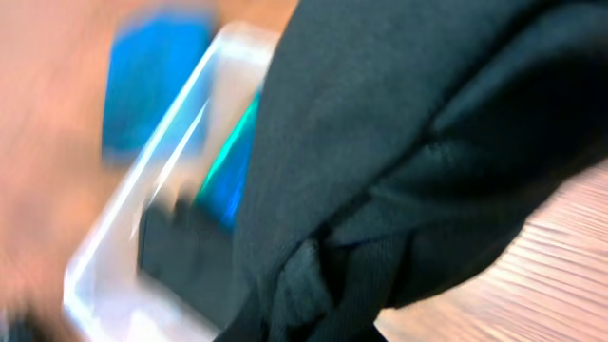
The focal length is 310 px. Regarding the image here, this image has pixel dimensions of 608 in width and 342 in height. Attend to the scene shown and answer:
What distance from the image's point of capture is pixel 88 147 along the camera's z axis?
0.67 metres

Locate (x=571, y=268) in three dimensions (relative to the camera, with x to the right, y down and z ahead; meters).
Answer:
(0.280, 0.102, 0.316)

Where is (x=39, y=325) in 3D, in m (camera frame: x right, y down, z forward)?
(-0.472, 0.281, 0.551)

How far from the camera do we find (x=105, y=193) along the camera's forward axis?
60.2cm

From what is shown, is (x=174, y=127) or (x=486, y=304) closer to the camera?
(x=486, y=304)

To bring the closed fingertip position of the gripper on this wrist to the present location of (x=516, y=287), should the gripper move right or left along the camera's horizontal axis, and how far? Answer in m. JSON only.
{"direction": "right", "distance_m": 0.231}

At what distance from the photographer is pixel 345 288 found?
69 mm

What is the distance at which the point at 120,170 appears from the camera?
60.9cm

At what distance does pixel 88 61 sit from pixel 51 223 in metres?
0.42

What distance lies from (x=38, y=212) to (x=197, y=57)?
486mm

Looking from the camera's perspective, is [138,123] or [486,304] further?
[138,123]

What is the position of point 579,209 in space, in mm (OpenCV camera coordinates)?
(301, 43, 330)

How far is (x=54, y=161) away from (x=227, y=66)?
21.61 inches

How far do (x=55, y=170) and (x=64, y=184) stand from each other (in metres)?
0.06

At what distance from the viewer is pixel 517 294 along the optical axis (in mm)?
325

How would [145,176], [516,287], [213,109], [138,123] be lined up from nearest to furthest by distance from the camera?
[516,287], [145,176], [213,109], [138,123]

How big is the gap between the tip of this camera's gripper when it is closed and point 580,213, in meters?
0.38

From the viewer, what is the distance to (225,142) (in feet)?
1.56

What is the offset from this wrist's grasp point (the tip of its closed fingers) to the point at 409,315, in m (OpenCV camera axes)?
(0.126, 0.134, 0.259)

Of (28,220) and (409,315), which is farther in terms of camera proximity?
(28,220)

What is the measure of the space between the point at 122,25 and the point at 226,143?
1.963ft

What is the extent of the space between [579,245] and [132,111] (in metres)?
0.68

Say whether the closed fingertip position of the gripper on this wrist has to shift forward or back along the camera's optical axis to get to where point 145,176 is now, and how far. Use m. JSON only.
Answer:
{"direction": "forward", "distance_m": 0.313}

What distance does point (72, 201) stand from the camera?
63.0 cm

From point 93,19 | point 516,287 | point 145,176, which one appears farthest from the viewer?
point 93,19

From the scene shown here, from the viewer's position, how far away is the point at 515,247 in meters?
0.34

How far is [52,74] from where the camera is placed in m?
0.83
